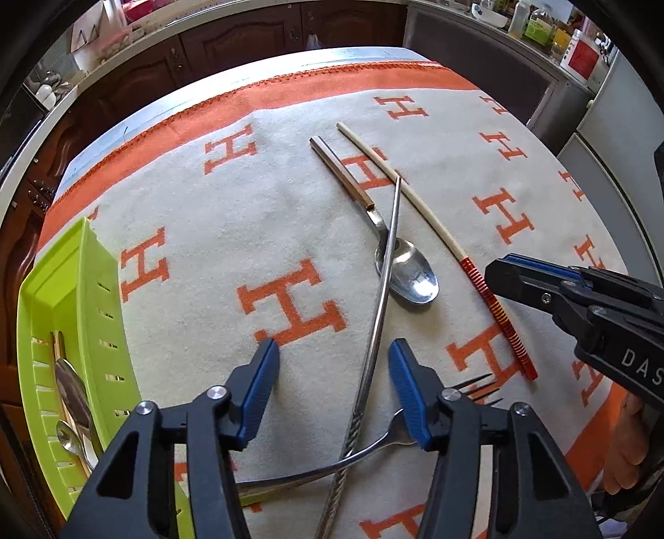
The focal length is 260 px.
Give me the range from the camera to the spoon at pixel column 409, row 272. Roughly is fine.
14 cm

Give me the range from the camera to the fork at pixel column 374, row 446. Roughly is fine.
10 cm

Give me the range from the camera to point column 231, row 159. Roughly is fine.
18 cm

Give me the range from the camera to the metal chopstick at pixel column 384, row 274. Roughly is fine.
13 cm

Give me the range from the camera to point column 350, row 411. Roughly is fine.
11 cm

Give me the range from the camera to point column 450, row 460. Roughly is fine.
5 cm

